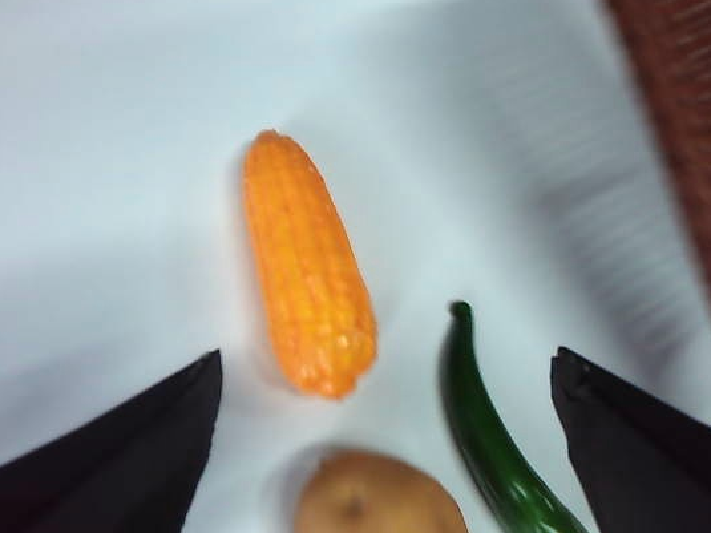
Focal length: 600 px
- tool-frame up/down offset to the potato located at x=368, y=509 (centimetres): down by 9
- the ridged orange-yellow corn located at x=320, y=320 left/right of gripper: left
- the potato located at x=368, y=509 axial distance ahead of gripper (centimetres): 6
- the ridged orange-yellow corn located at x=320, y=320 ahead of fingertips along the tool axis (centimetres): 12
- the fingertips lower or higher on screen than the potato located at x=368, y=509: higher
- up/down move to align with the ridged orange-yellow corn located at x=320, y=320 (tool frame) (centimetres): down by 5
